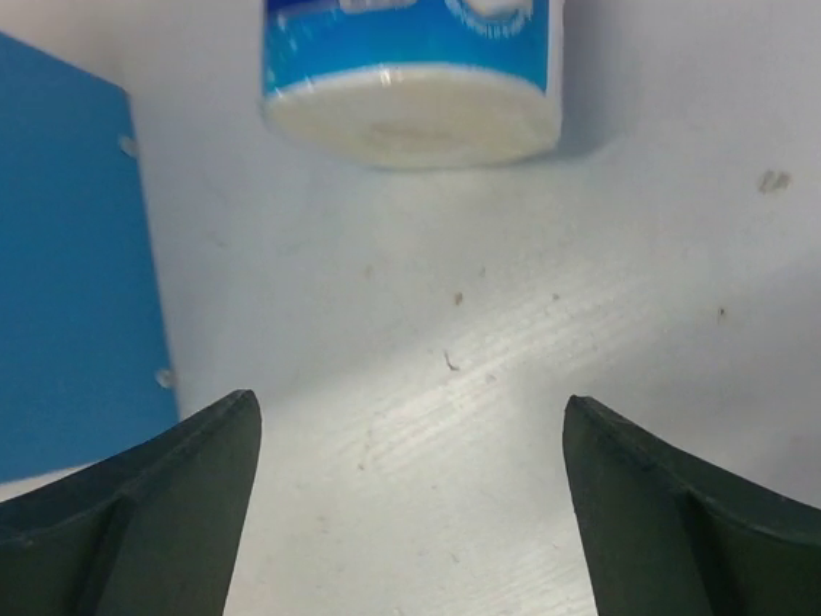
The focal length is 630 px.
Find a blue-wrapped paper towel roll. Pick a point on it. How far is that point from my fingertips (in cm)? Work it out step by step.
Where the fingertips would meet: pixel (409, 405), depth ≈ 14.9 cm
Blue-wrapped paper towel roll: pixel (411, 63), depth ≈ 18.5 cm
Ahead = object depth - fingertip depth = 18.5 - 14.9 = 3.6 cm
Right of the fingertips ≈ 0.0 cm
Down from the fingertips ≈ -9.6 cm
Total distance = sqrt(ahead^2 + right^2 + down^2) = sqrt(3.6^2 + 0.0^2 + (-9.6)^2) = 10.3 cm
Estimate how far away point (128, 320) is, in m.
0.314
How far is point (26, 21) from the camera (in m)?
0.379
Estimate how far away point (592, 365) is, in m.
0.259
